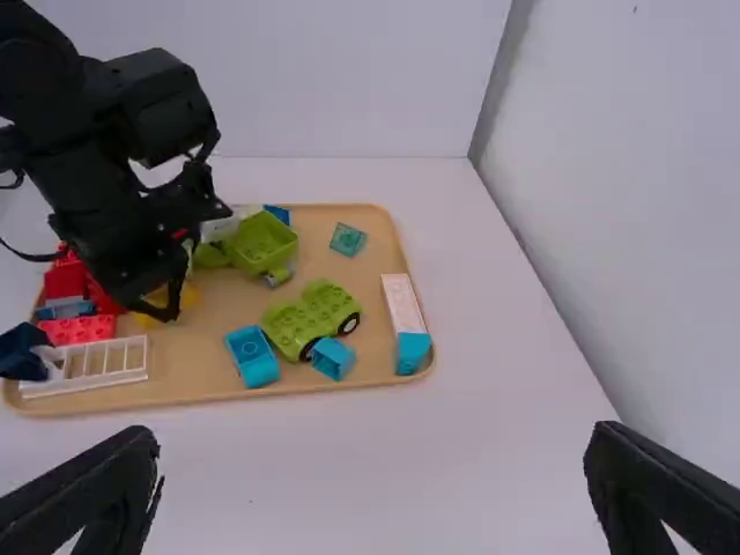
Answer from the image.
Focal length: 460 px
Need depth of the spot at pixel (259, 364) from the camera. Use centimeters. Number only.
40.1

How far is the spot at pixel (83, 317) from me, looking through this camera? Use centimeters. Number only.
42.5

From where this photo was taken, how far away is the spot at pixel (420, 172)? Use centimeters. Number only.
69.5

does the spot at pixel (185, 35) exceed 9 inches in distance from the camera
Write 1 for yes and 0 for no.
1

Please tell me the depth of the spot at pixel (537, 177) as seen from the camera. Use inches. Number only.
23.4

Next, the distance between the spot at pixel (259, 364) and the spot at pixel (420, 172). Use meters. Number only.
0.418

